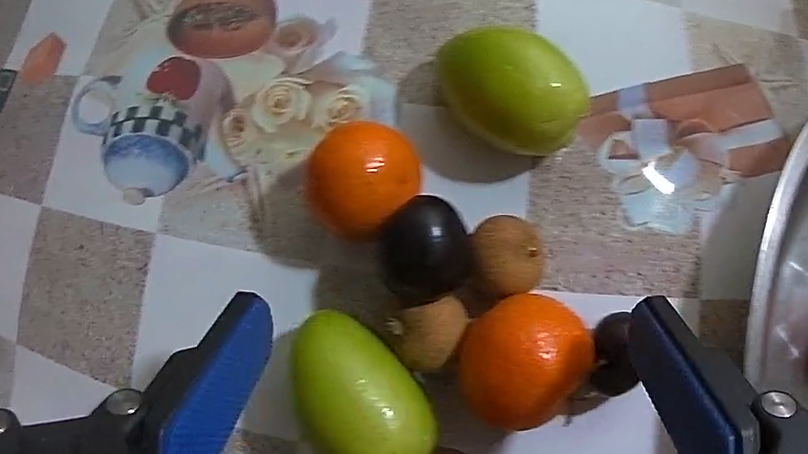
The true width of the small orange seen at [361, 174] is 35mm.
The span of the green fruit seen at [512, 88] from edge to edge is 52mm.
Seen from the camera, the green fruit seen at [512, 88] lies at a depth of 152mm.
The small orange seen at [361, 174] sits 144mm from the camera.
